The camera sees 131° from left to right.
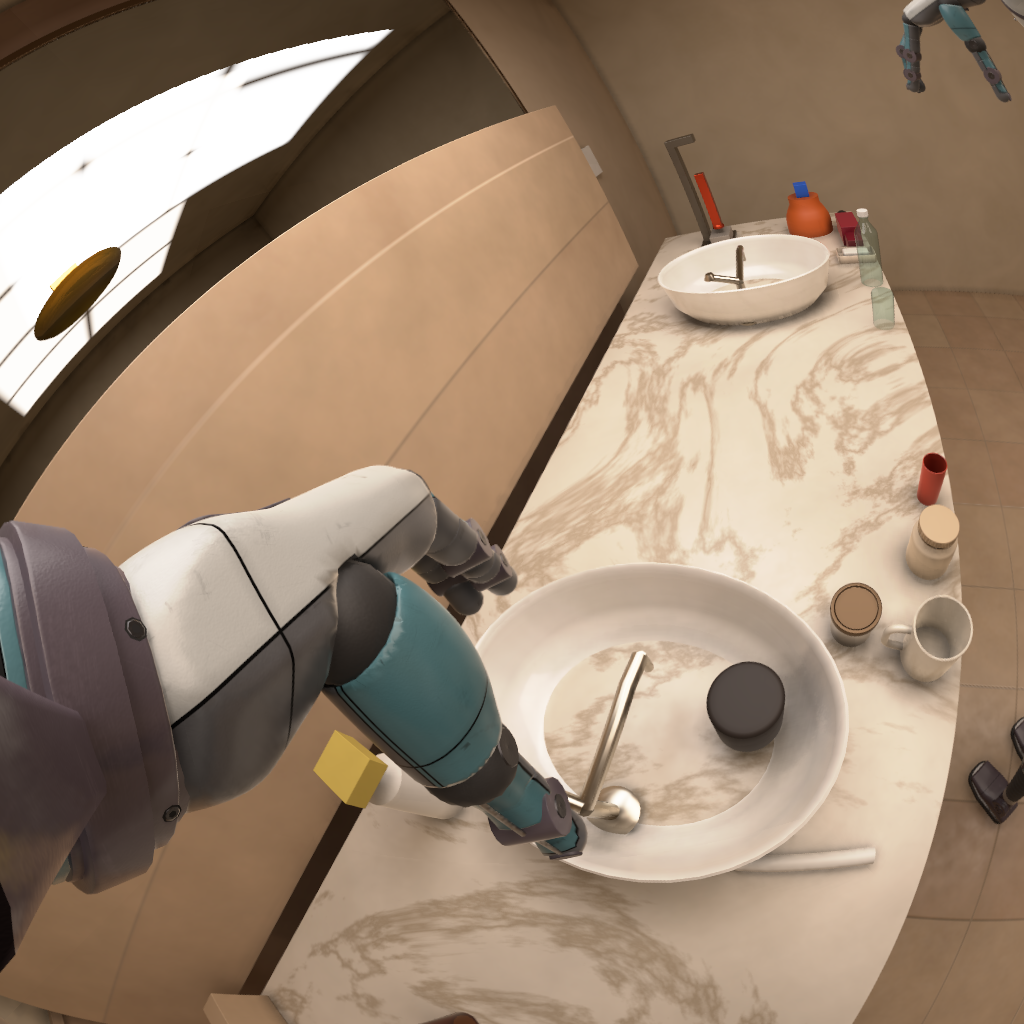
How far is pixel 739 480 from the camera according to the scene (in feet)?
2.429

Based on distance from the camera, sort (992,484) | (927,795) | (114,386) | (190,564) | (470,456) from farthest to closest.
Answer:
(992,484), (470,456), (114,386), (927,795), (190,564)

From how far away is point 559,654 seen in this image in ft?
2.291

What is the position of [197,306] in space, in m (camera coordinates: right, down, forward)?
(-0.462, -0.302, 0.496)

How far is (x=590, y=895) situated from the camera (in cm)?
43.2

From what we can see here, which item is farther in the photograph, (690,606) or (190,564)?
(690,606)

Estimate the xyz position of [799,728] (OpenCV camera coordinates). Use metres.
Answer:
(0.357, 0.269, 0.431)

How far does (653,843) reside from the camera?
43.4cm

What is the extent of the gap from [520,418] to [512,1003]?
1155 mm

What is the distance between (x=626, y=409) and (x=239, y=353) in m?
0.835

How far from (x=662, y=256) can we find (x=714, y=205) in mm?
328

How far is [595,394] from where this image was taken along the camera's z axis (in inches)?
44.93

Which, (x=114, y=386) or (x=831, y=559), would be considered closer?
(x=114, y=386)

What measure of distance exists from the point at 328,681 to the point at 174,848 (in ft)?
2.699

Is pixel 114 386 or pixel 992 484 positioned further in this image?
pixel 992 484

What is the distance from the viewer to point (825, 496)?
62.2 cm

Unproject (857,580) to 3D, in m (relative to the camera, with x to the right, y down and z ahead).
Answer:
(0.505, 0.100, 0.513)

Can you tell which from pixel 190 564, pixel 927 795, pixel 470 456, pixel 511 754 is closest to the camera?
pixel 190 564

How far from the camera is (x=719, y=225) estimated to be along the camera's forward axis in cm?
132.2

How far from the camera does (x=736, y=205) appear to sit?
207.5cm

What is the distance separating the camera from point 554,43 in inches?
53.97

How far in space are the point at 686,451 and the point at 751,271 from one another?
80.3 centimetres

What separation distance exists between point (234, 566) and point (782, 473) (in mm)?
827
